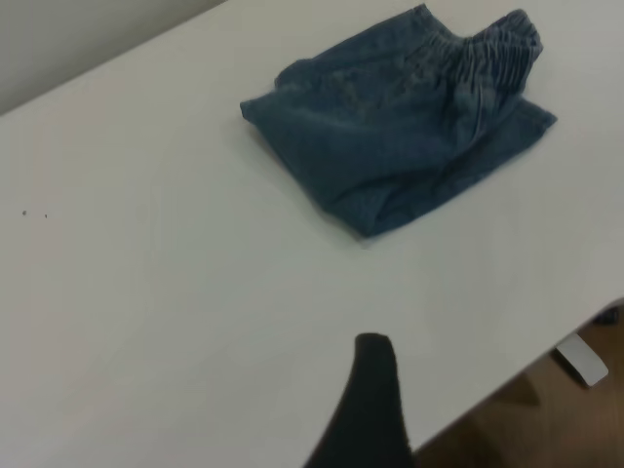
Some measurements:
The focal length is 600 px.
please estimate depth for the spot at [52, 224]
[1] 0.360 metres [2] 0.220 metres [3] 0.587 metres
[3]
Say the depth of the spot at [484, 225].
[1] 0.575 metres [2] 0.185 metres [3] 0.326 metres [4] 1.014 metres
[1]
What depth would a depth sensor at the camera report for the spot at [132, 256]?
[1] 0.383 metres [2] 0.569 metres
[2]
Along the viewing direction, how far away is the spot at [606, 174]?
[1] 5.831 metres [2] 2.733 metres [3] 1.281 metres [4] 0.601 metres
[4]
